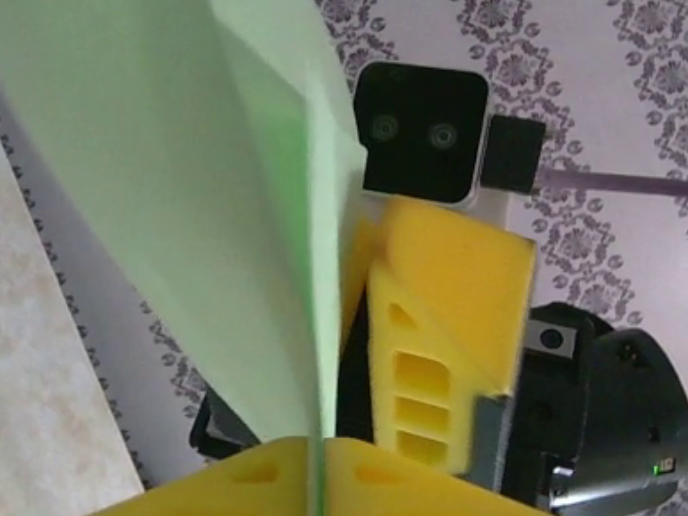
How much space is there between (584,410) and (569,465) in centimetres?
1.4

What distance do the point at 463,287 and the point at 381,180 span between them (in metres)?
0.10

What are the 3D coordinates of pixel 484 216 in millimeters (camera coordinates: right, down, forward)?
(42, -13, 213)

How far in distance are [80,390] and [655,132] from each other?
584 mm

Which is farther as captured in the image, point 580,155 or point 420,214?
point 580,155

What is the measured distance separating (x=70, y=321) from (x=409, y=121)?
51.9 centimetres

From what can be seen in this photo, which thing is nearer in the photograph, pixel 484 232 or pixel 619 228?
pixel 484 232

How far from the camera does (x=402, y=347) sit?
0.422 feet

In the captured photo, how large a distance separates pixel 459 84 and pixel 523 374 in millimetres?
88

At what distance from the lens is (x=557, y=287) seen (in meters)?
0.70

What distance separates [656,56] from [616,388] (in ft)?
1.67

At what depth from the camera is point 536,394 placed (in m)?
0.19

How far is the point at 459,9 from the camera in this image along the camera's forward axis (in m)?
0.66

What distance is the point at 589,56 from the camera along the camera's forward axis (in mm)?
662

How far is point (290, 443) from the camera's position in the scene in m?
0.09

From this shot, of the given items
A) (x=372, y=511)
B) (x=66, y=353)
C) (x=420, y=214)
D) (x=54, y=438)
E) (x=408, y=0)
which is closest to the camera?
(x=372, y=511)

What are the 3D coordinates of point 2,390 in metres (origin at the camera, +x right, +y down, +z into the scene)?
(-0.254, 0.098, 0.514)

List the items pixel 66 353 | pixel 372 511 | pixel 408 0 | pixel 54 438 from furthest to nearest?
pixel 408 0 → pixel 66 353 → pixel 54 438 → pixel 372 511

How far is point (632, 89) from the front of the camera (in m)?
0.67

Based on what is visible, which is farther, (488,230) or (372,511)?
(488,230)

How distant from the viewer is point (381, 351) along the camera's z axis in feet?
0.43

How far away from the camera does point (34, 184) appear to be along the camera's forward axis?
68.1 cm

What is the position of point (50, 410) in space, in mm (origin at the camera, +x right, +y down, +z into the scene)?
(-239, 124, 566)
